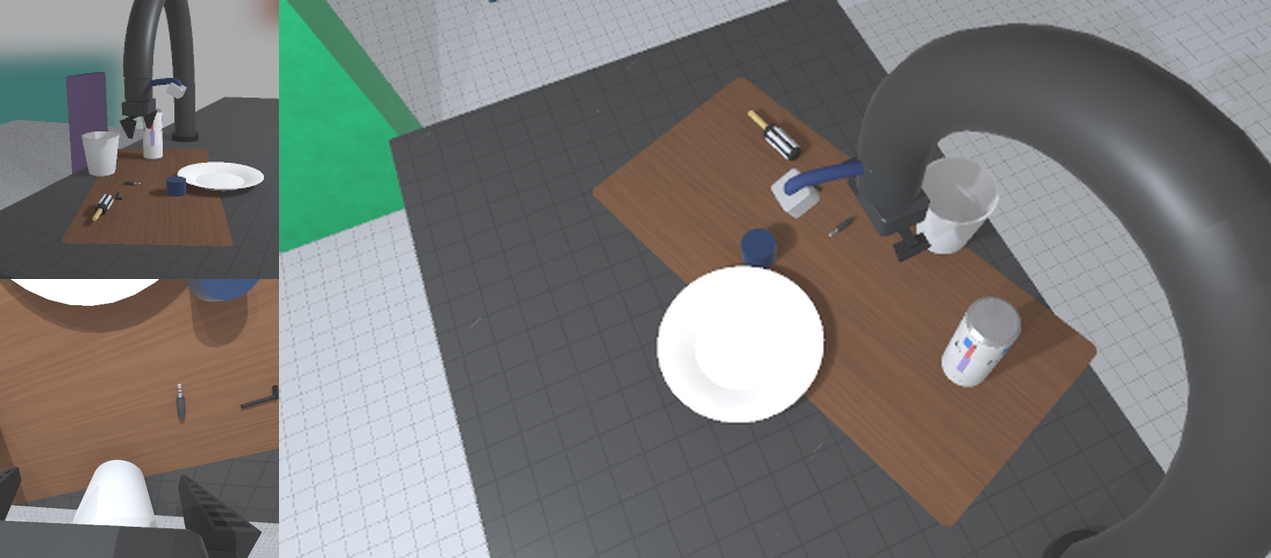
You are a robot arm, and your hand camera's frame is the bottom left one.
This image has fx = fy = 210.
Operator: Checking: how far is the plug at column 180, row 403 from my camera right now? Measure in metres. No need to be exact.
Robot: 0.21 metres
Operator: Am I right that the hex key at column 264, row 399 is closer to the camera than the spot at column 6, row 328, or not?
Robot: no
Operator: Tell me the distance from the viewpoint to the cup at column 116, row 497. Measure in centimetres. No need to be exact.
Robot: 19 centimetres
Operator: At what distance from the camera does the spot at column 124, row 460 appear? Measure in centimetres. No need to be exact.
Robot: 25 centimetres
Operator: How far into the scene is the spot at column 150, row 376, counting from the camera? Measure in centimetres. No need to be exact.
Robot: 20 centimetres
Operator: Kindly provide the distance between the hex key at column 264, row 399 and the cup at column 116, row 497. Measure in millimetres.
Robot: 169 millimetres
